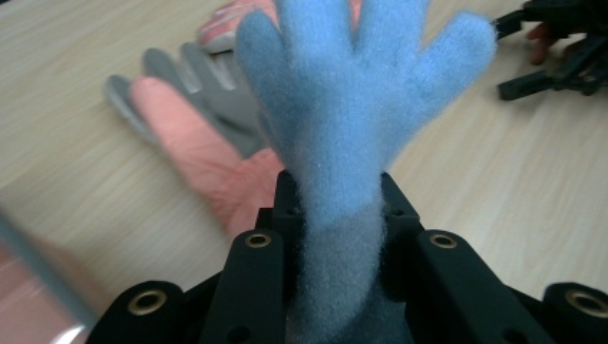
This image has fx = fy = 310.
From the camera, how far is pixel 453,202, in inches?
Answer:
10.3 inches
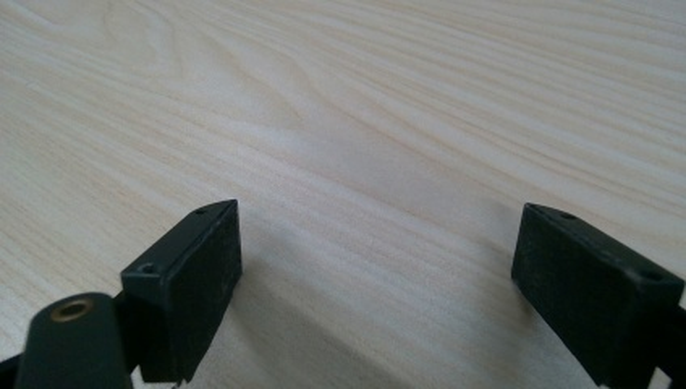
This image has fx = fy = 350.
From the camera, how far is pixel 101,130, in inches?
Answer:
5.1 inches
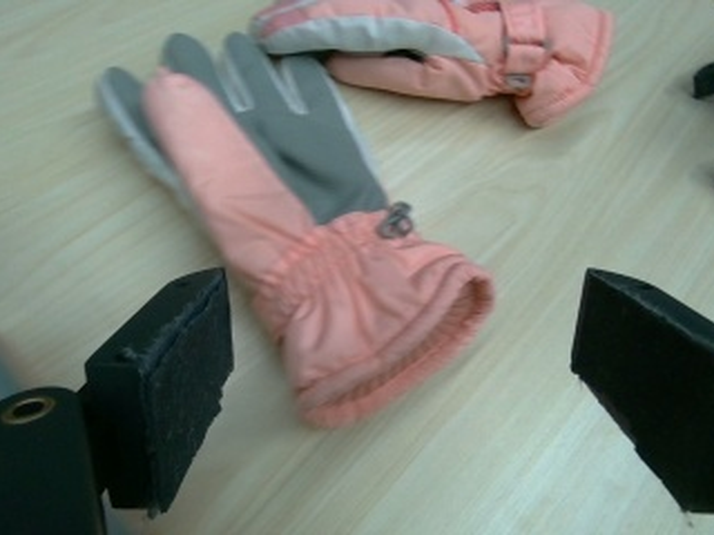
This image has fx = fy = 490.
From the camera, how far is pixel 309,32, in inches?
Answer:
10.2 inches
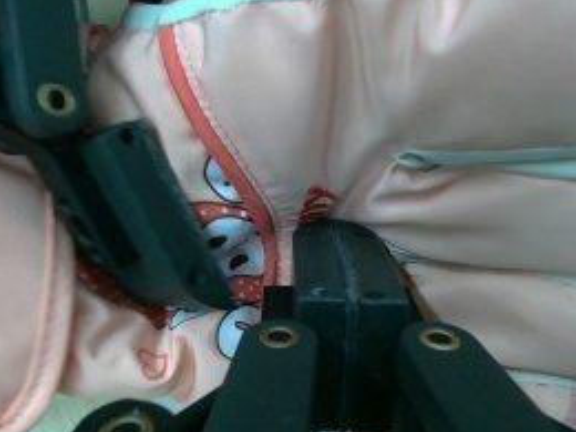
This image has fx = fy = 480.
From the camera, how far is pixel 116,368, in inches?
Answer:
4.6 inches
